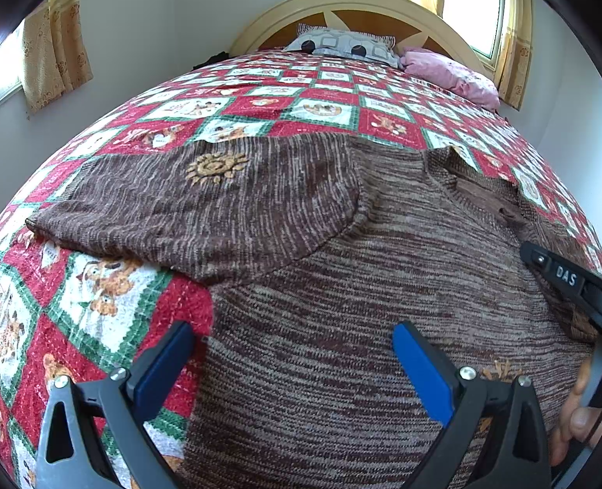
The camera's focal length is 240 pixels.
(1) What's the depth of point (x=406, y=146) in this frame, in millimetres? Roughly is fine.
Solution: The depth is 237 mm.
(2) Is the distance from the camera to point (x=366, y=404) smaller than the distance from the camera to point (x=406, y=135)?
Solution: yep
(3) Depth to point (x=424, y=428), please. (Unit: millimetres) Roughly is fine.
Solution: The depth is 71 mm.
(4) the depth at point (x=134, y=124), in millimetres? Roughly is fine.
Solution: Close to 269 mm.
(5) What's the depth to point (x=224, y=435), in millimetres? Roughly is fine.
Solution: I'd say 68 mm.
